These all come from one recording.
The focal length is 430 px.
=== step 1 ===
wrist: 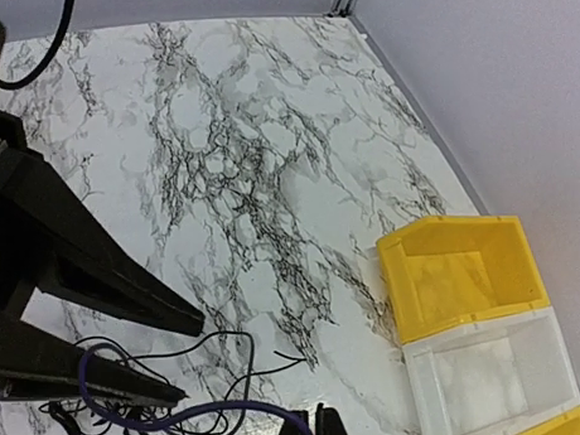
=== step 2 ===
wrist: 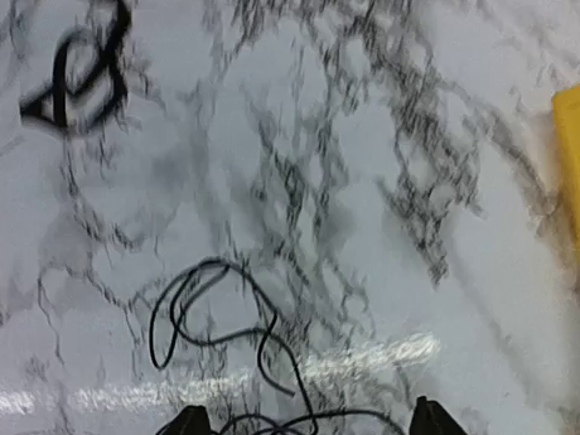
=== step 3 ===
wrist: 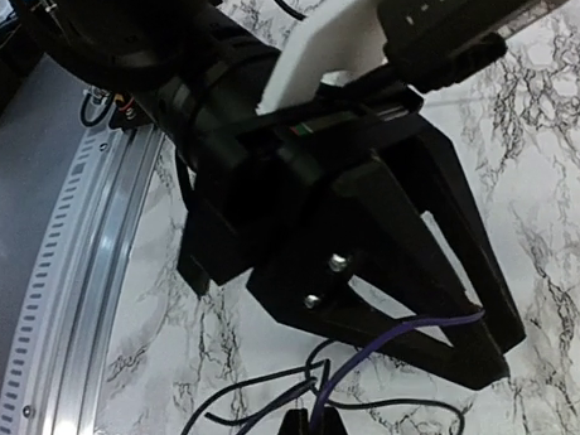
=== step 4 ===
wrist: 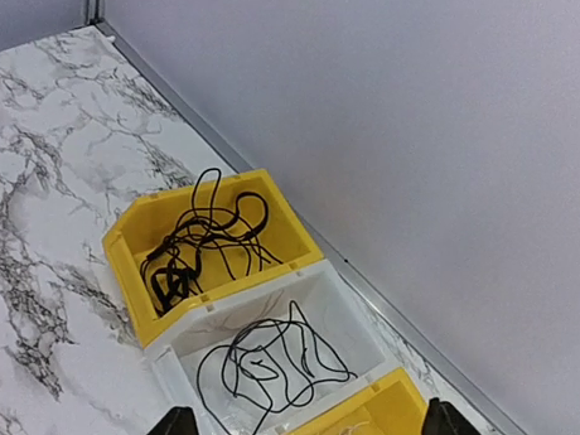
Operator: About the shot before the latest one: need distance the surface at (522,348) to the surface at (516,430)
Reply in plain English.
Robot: Between the surface at (522,348) and the surface at (516,430), the distance is 46 millimeters.
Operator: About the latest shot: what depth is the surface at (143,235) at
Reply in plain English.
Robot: The surface at (143,235) has a depth from the camera of 418 millimeters.
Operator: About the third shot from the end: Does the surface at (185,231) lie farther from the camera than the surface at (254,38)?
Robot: Nope
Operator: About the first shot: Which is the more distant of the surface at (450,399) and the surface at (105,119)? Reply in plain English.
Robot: Of the surface at (450,399) and the surface at (105,119), the more distant from the viewpoint is the surface at (105,119).
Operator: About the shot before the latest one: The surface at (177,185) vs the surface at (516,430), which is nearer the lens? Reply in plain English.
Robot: Between the surface at (177,185) and the surface at (516,430), the one that comes first in depth is the surface at (516,430).
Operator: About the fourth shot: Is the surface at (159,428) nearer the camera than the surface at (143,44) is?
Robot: Yep
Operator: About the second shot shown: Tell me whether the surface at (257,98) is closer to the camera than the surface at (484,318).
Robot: Nope
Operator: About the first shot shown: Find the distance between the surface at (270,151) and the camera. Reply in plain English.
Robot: The surface at (270,151) sits 535 millimeters from the camera.
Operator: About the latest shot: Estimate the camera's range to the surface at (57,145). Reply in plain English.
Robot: The camera is separated from the surface at (57,145) by 492 millimeters.
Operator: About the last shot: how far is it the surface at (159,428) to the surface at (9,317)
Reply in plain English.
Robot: The distance separating the surface at (159,428) and the surface at (9,317) is roughly 363 millimeters.
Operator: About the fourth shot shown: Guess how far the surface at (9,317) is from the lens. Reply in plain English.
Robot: The estimated depth of the surface at (9,317) from the camera is 350 millimeters.
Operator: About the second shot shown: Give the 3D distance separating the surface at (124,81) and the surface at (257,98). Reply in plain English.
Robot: The 3D distance between the surface at (124,81) and the surface at (257,98) comes to 95 millimeters.
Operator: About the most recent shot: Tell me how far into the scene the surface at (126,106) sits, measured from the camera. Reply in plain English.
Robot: The distance between the lens and the surface at (126,106) is 570 millimeters.
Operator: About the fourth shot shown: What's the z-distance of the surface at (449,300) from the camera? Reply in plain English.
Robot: The camera is separated from the surface at (449,300) by 437 millimeters.
